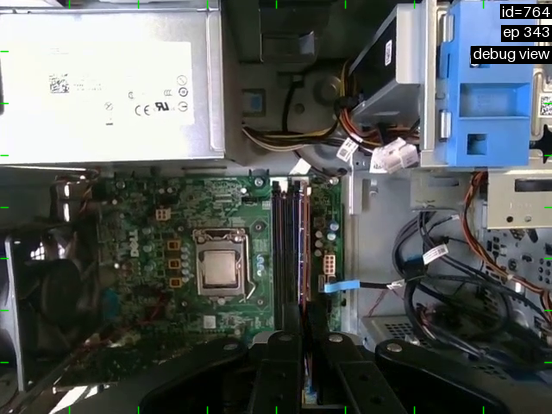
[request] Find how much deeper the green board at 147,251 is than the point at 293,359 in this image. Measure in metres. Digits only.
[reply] 0.225
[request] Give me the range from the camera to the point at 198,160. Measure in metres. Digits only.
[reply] 0.189
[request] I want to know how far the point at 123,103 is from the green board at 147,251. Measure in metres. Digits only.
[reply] 0.179
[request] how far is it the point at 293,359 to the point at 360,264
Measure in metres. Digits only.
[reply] 0.268
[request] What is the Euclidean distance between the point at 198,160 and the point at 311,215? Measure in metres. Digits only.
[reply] 0.161
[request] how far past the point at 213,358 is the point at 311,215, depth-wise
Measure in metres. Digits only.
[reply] 0.228
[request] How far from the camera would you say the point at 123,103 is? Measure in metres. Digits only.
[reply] 0.179
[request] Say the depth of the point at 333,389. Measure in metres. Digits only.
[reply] 0.096
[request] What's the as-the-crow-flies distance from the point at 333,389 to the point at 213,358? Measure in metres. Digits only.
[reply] 0.036
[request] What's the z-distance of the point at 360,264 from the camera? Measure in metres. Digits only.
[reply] 0.354
